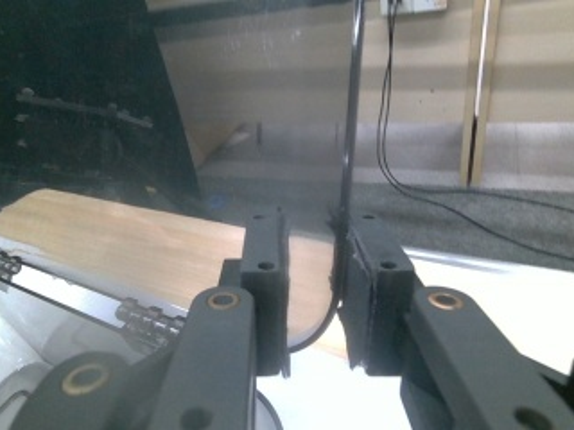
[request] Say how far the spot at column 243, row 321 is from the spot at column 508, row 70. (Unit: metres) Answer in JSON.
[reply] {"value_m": 1.269}
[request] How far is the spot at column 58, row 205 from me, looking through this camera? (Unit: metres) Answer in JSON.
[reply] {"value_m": 0.199}
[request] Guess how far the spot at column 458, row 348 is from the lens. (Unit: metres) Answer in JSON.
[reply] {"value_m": 0.062}
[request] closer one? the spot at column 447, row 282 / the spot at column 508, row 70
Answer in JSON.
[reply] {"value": "spot at column 447, row 282"}
